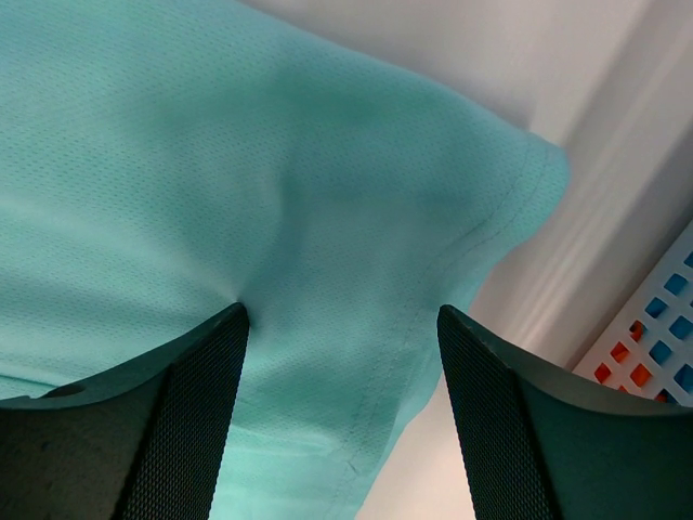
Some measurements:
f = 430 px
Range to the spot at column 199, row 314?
14.7 cm
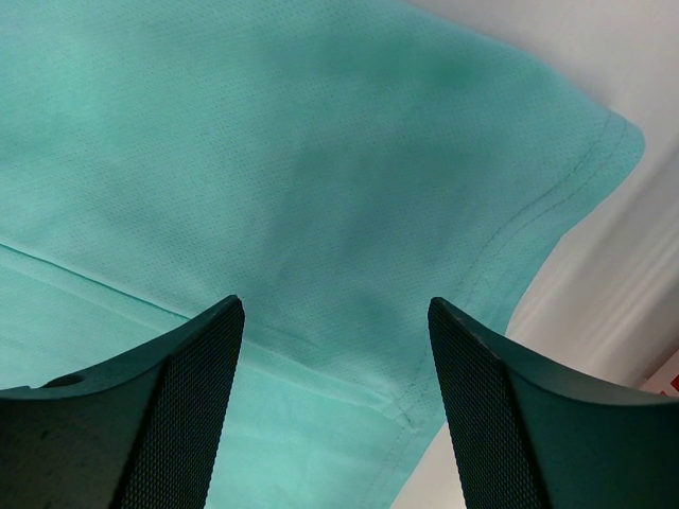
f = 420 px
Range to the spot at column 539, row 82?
14.1 cm
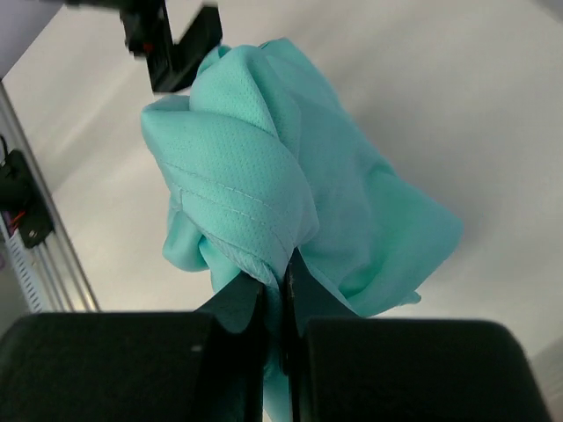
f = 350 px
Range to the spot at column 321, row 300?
8.7 cm
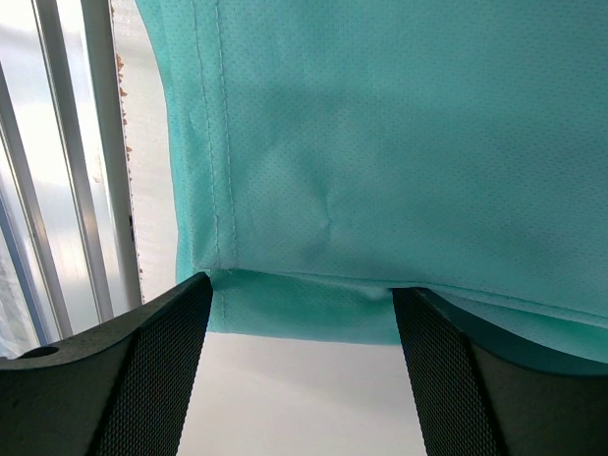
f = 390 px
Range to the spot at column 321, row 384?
19.1 cm
